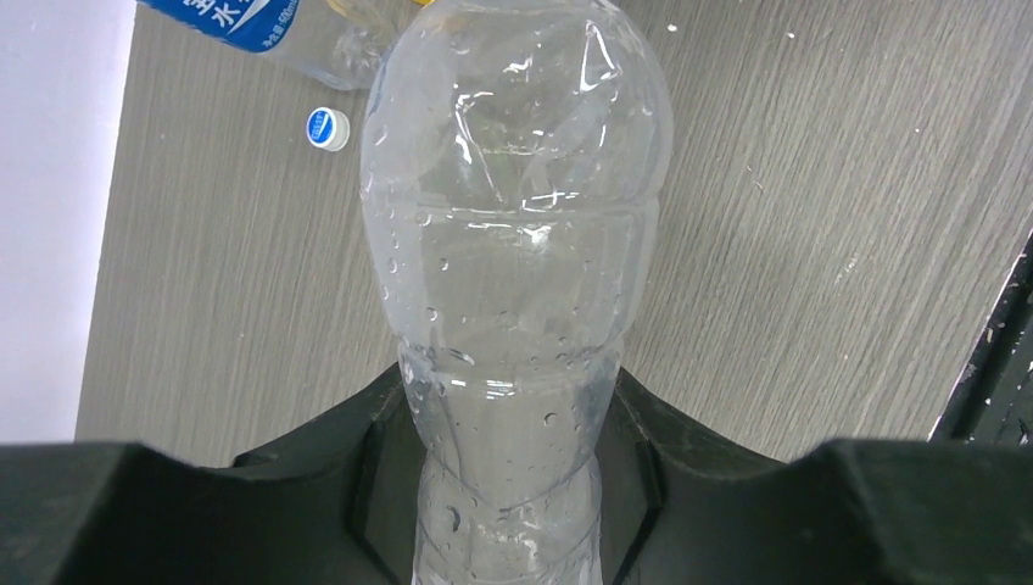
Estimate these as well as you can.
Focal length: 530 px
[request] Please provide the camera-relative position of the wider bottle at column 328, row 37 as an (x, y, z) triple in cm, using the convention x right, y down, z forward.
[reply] (-11.5, -15.7, 31.9)
